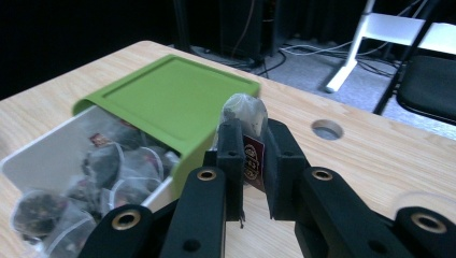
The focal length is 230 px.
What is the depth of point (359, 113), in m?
0.41
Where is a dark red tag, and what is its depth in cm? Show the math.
Location: (254, 146)
Opposite edges: (253, 139), (253, 186)
Span in the image = 186 − 139 = 47 px
True span ≈ 2.0 cm
Depth = focal length × true span ÷ span in the image = 230 × 2.0 ÷ 47 = 9.8 cm
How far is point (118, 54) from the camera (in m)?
0.61
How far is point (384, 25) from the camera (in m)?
1.44
